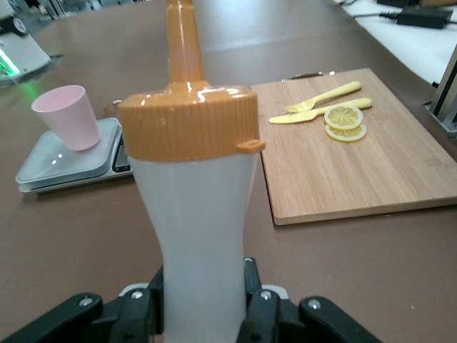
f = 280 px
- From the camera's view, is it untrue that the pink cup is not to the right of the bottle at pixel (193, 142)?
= no
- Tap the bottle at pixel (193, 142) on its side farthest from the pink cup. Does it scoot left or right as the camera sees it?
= left
